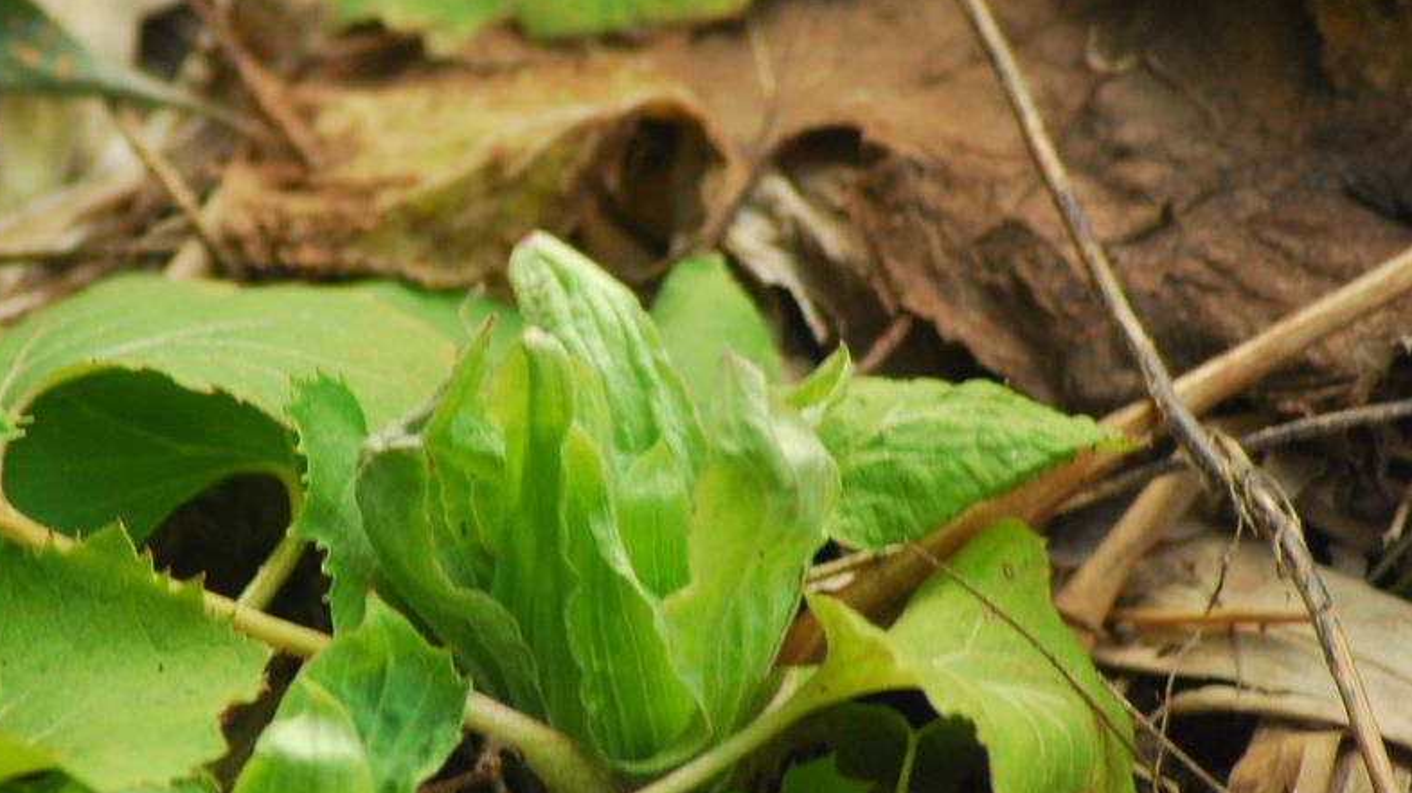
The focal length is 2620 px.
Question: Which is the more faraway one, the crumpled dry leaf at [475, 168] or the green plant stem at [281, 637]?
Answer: the crumpled dry leaf

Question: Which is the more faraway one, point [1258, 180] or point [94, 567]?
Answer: point [1258, 180]

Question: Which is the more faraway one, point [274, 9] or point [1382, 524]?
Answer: point [274, 9]

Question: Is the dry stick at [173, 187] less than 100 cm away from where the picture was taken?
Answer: yep

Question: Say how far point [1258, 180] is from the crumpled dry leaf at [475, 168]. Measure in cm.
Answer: 15.4 cm

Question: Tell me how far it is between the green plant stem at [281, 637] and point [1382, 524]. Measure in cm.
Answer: 21.0 cm

